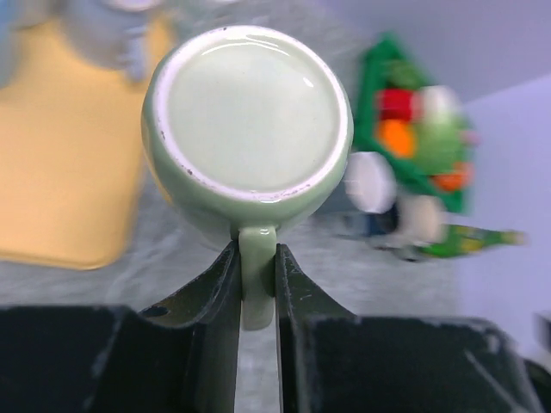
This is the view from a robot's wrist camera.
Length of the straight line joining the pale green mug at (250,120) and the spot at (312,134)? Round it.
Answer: 2 cm
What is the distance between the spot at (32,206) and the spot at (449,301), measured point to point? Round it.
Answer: 81 cm
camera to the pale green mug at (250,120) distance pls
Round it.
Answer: 11 cm
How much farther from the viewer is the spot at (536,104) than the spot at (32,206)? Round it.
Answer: 46 cm
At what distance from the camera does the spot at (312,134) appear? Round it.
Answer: 12 cm
